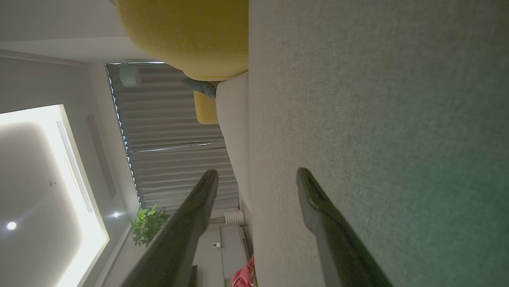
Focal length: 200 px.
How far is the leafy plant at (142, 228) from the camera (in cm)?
327.9
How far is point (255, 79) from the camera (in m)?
0.30
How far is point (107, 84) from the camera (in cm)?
329.4
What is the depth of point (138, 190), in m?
4.04
